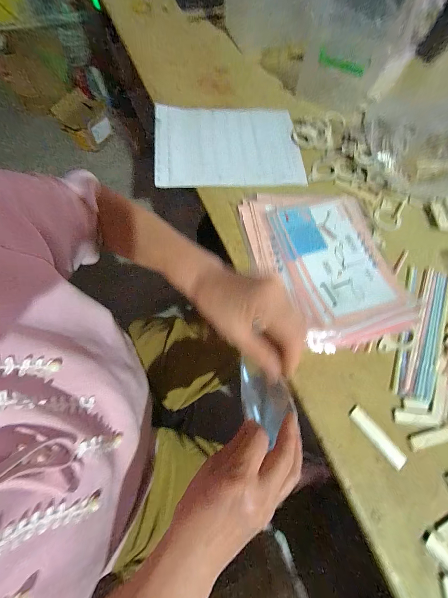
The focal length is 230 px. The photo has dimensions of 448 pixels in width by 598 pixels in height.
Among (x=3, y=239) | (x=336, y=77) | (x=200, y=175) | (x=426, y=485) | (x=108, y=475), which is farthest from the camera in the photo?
(x=336, y=77)

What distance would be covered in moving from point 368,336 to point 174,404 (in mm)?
367

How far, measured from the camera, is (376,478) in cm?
27.6

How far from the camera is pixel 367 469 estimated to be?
0.28 m

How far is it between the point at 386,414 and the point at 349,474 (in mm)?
91

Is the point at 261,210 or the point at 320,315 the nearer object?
the point at 320,315

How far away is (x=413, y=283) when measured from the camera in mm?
357

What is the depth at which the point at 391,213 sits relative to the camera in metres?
0.41

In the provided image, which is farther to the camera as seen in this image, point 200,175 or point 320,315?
point 200,175

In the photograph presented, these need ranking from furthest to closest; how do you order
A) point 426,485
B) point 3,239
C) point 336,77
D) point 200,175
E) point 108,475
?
point 336,77
point 200,175
point 426,485
point 108,475
point 3,239

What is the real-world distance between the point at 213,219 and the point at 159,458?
0.47 meters

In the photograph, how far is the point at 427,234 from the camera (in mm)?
402

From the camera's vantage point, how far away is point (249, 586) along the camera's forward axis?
1.462 feet

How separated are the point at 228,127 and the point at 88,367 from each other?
50.2cm

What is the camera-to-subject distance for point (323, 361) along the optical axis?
1.052ft

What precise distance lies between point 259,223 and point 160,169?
0.695 ft

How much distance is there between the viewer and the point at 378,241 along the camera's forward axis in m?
0.39

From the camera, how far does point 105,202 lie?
286 millimetres

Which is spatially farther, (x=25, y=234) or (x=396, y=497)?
(x=396, y=497)

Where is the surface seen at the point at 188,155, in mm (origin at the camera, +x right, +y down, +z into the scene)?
(-68, -278, 436)

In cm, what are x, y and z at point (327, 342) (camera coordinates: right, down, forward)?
(14.0, 5.9, 30.6)

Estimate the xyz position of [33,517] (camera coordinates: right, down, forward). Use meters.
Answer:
(-0.149, 0.171, 0.177)

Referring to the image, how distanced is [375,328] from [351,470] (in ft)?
0.59
